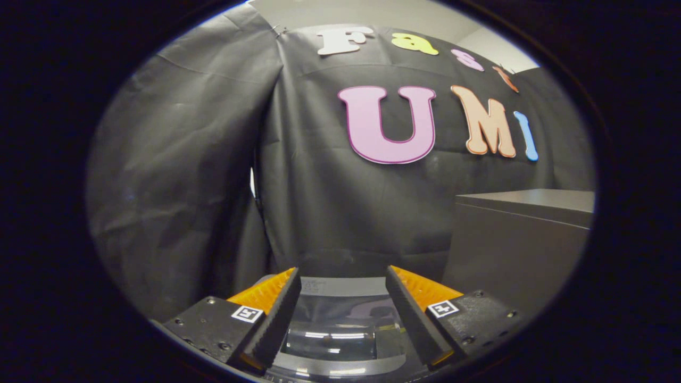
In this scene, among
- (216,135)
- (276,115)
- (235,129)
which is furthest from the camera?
(276,115)

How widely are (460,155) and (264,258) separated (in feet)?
2.321

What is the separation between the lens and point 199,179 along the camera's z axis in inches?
10.02

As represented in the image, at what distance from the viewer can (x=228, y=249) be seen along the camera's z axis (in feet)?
1.132

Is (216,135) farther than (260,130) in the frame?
No

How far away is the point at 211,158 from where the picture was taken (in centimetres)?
27.7

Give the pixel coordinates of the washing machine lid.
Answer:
(340, 338)

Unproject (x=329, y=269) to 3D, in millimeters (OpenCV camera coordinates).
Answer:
(-51, 265, 524)

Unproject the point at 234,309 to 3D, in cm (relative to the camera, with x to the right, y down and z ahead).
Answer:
(-5.6, 6.4, 5.6)

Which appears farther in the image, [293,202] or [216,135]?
[293,202]

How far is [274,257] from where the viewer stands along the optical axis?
0.506m

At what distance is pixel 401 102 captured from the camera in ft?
1.392

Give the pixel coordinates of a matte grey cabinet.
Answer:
[518,244]

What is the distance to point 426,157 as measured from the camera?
1.472 ft

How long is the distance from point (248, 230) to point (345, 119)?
18.11 inches

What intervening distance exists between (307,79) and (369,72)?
20.9 centimetres

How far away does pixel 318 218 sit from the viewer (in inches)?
19.90

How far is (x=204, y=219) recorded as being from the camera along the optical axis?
0.894 ft

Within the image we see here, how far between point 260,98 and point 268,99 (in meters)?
0.042
